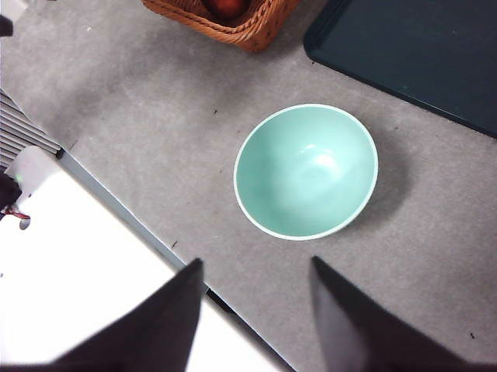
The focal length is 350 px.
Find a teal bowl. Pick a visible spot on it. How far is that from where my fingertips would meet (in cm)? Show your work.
Where the fingertips would meet: pixel (257, 268), depth ≈ 12.3 cm
Teal bowl: pixel (307, 173), depth ≈ 34.0 cm
Ahead = object depth − fingertip depth = 34.0 − 12.3 = 21.7 cm
Right of the fingertips ≈ 5.1 cm
Down from the fingertips ≈ -4.1 cm
Total distance = √(ahead² + right² + down²) = √(21.7² + 5.1² + (-4.1)²) = 22.7 cm
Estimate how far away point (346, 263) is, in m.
0.30
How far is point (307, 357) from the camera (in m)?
0.29
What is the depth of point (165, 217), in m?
0.39
